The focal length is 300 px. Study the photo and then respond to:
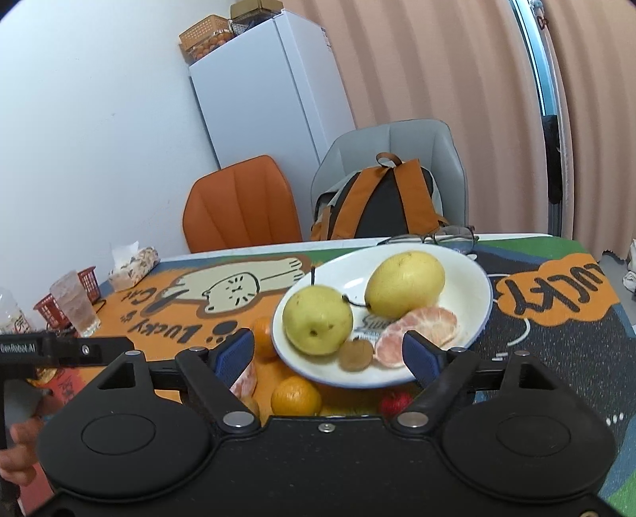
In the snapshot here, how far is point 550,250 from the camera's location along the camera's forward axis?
30.4 centimetres

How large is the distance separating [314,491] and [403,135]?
33.58 inches

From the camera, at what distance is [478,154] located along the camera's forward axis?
1.210 meters

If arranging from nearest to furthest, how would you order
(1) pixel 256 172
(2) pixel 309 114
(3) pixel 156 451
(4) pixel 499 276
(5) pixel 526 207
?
(3) pixel 156 451 → (4) pixel 499 276 → (2) pixel 309 114 → (1) pixel 256 172 → (5) pixel 526 207

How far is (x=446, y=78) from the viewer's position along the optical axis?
109.5 centimetres

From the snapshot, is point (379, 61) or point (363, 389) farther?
point (379, 61)

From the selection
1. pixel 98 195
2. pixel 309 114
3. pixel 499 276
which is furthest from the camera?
pixel 309 114

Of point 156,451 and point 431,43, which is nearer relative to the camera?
point 156,451

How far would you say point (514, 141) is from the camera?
1.101 meters

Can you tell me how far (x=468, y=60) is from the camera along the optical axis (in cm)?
100.1

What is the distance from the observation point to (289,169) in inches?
44.73

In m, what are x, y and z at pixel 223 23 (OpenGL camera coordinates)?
(-0.458, 1.058, -0.931)

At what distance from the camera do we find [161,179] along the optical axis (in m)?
1.008

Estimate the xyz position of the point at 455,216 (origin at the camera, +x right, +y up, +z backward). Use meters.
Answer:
(0.304, 0.108, -0.649)

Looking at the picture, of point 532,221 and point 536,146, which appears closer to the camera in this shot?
point 536,146

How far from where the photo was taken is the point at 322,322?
231 millimetres

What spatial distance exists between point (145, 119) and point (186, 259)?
2.330 ft

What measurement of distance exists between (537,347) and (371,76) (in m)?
1.428

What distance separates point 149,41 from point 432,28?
1.270 meters

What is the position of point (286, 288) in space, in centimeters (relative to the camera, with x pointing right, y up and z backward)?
(-5.6, -3.7, -41.4)

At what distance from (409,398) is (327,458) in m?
0.164

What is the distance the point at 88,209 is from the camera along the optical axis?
741mm

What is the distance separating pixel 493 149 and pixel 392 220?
0.923 metres
